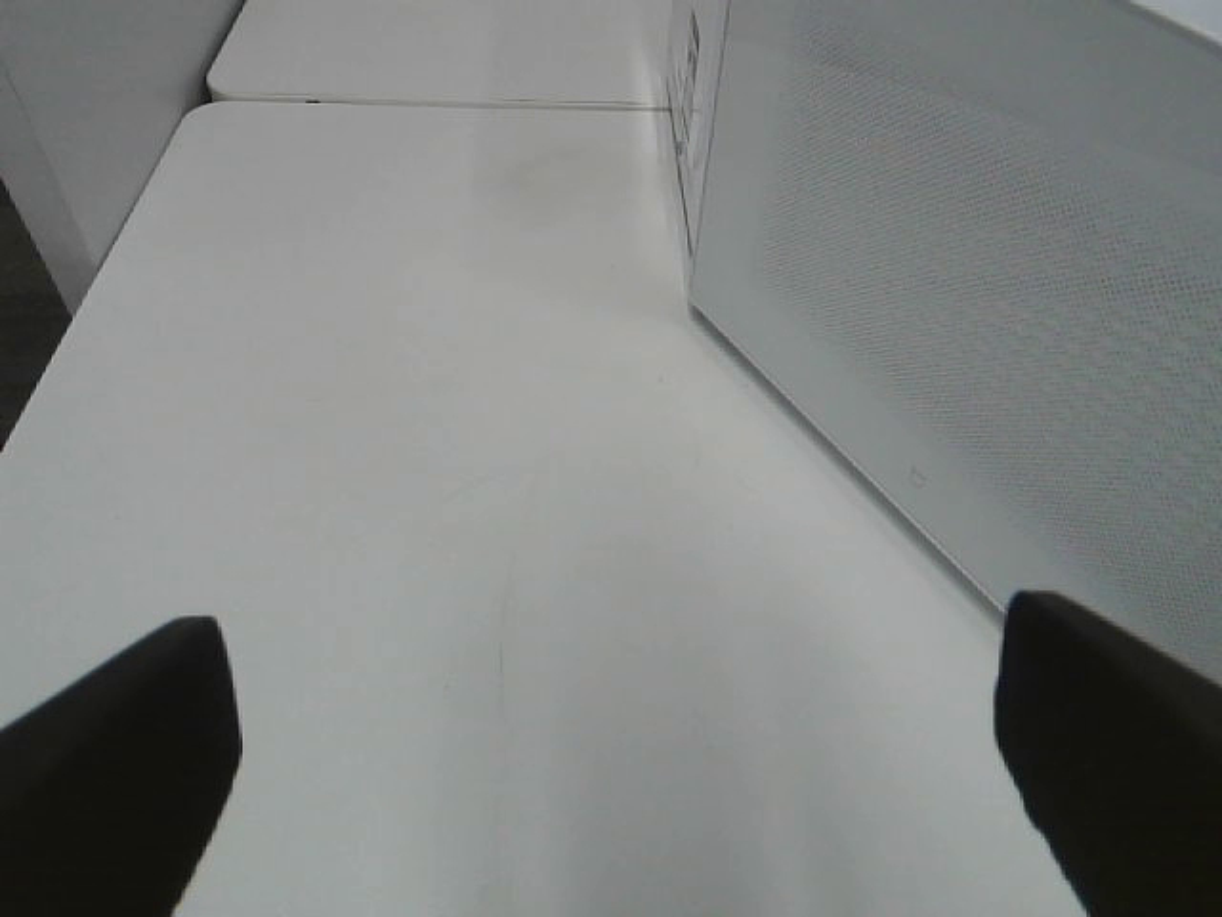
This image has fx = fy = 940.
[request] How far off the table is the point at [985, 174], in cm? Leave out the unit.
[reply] 17.9
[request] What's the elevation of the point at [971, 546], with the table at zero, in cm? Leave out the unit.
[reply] 2.6
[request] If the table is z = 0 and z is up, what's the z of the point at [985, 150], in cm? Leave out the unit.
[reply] 18.6
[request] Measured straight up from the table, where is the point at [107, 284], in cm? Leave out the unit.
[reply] 0.0
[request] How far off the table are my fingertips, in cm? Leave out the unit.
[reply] 25.3
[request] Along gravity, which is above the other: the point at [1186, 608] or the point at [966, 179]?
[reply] point at [966, 179]
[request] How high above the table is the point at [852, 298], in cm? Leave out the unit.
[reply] 9.3
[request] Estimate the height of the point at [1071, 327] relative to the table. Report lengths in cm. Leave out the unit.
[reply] 14.9
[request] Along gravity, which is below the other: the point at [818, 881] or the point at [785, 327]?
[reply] point at [818, 881]
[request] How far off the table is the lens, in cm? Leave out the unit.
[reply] 36.3
